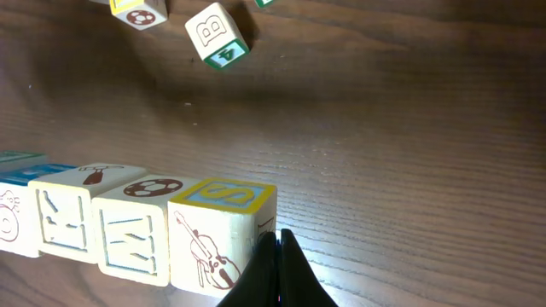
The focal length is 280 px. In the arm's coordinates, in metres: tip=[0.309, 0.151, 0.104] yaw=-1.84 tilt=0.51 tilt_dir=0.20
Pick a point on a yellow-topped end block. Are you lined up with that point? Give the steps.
Yellow-topped end block: pixel (217, 230)
Going straight down, the gripper lands at: (308, 202)
Error right in the image ≈ -0.013 m
Error up in the image ≈ 0.011 m, after correcting for the viewing angle (in raw pixels, the point is below the landing spot)
Image right, in the arm's axes = (cos(yaw), sin(yaw)) = (cos(-1.84), sin(-1.84)) = (-0.266, -0.964)
Image up, in the arm's axes = (-sin(yaw), cos(yaw)) = (0.964, -0.266)
Move = error right × image right + error up × image up = -0.013 × (-0.266, -0.964) + 0.011 × (0.964, -0.266) = (0.014, 0.010) m
Goal = tip + move = (0.309, 0.151) + (0.014, 0.010) = (0.323, 0.161) m
Distance to move = √(0.014² + 0.010²) = 0.017 m
Lined up (within 0.02 m)? 0.017 < 0.02, so yes
